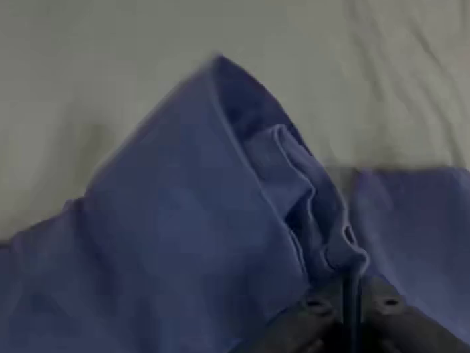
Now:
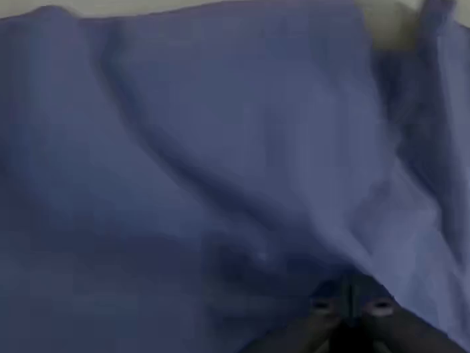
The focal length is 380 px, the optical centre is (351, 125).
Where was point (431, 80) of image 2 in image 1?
[361, 221]
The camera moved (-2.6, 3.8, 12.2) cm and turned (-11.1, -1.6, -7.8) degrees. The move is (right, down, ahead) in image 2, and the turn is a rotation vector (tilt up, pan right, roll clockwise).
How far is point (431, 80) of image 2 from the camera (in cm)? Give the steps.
In image 1: (361, 221)
Lens distortion: small
With the camera's turn undone = (361, 221) rotated by (11.1, 1.6, 7.8) degrees = (363, 147)
Disparity in x = 363 - 431 = -68 px
Pixels from centre = 363 - 351 = 12 px
Depth = (focal length × move right - pixels from centre × move ahead) / disparity = (380 × (-2.6) - 12 × 12.2) / (-68) = (-988 - 146.4) / (-68) = -1134.4 / (-68) = 16.7 cm
